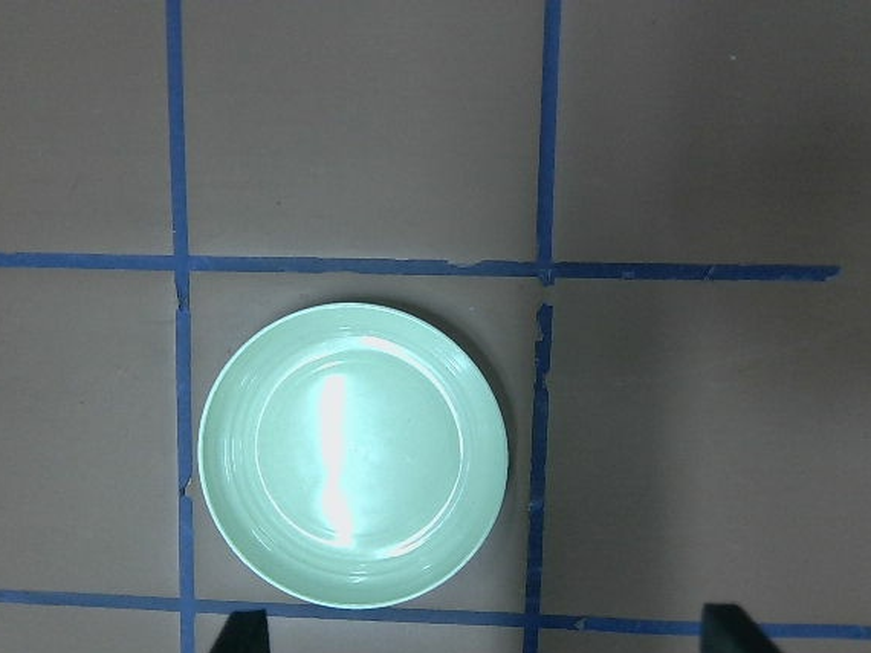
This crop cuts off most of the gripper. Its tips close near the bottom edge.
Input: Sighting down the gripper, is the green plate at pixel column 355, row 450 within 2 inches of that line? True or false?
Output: False.
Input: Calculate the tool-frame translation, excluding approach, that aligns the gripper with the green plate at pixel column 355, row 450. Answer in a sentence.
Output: To line the gripper up with the green plate at pixel column 355, row 450 in its own frame, it should move 0.062 meters left and 0.033 meters down.
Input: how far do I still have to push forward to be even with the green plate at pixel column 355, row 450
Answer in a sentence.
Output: Along the tool axis, the green plate at pixel column 355, row 450 sits beyond the tool tip by 0.319 meters.
